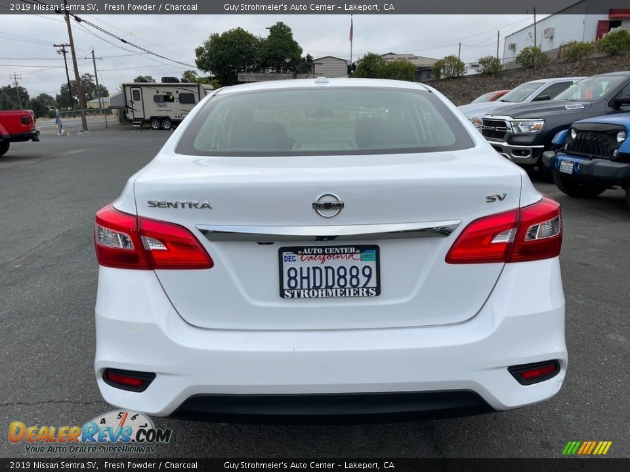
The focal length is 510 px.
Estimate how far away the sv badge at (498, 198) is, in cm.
180.2
